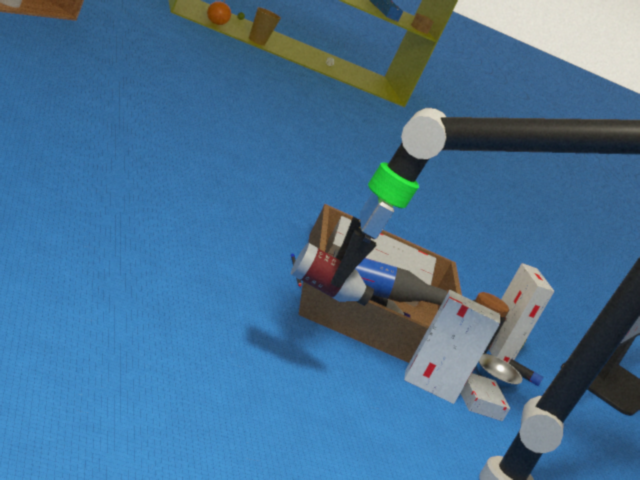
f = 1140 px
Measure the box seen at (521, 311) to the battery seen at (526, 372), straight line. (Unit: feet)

A straight line from the box seen at (521, 311) to the battery seen at (526, 372) would be 0.4 ft long.

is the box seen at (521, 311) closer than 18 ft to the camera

yes

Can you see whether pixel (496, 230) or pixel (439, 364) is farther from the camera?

Of pixel (496, 230) and pixel (439, 364), the one sitting further away is pixel (496, 230).

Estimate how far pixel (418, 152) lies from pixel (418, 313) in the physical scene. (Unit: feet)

The Euclidean distance from pixel (418, 313) to pixel (418, 152) measures 2.2 ft.

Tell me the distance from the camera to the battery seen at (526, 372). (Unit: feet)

The distance from the camera to the battery seen at (526, 372) is 7.1 ft.

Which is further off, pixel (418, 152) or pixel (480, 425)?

Checking pixel (418, 152) against pixel (480, 425), the farther from the camera turns out to be pixel (480, 425).

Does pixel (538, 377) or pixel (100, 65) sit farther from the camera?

Seen from the camera, of pixel (538, 377) and pixel (100, 65) the further one is pixel (100, 65).

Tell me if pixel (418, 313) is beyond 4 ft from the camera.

yes

